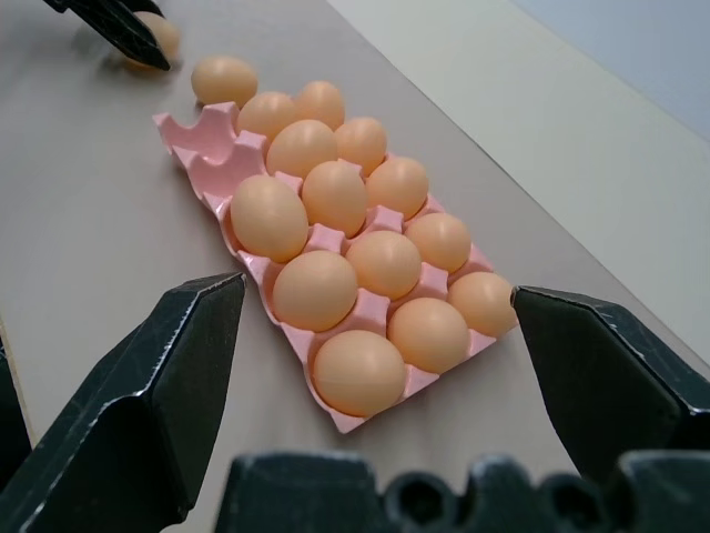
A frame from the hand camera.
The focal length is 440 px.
### In this picture, how far from the camera is the point at [303, 419], in m? No need to be exact.
0.21

### Checking: how far is the point at [428, 446] from the point at [303, 419], in m? No need to be exact.
0.06

### Please determine whether the point at [428, 446] is closer to the camera than the point at [503, 167]. Write 1 for yes and 0 for no.
1

### When you look at this photo, can you tell me which of the two, the point at [263, 314] or the point at [192, 322], is positioned farther away from the camera that took it?
point at [263, 314]

### Find the distance between the point at [632, 365] and the point at [425, 453]. I need it in m. No need to be exact.
0.17

### Say the depth of the point at [425, 453]. I need it in m. No need to be exact.
0.22

### Depth of the point at [632, 365] from the viewer, in m? No need to be exact.
0.06

